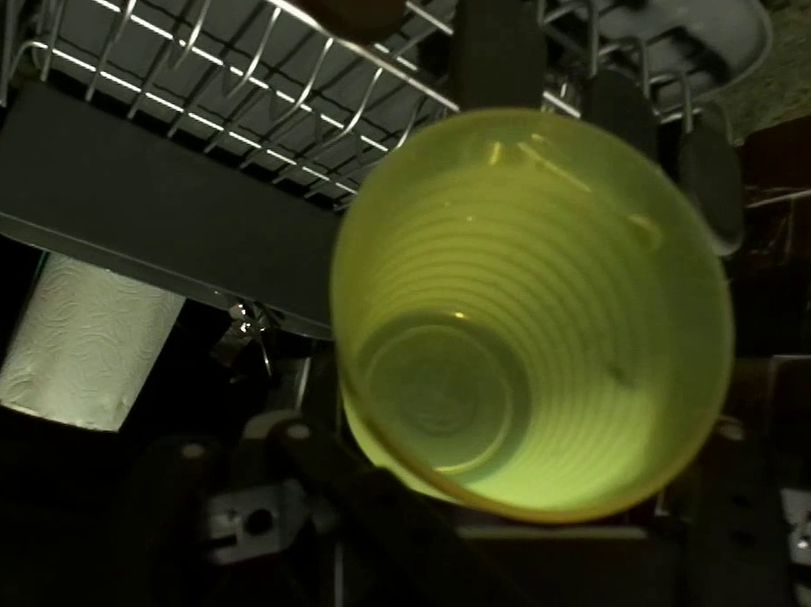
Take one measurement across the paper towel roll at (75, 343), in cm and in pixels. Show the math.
Physical size ~ 12.9 cm
Endpoints: (20, 321), (148, 373)
Size in pixels = sqrt((148 - 20)**2 + (373 - 321)**2) = 138 px
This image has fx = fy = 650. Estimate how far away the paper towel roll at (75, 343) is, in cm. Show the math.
Depth = focal length * physical size / size in pixels = 650 * 12.9 / 138 = 60.8 cm
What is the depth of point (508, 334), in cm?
19.5
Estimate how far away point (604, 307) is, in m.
0.170
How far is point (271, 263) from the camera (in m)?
0.533
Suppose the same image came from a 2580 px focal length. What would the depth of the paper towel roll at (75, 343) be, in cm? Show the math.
Depth = focal length * physical size / size in pixels = 2580 * 12.9 / 138 = 241.2 cm
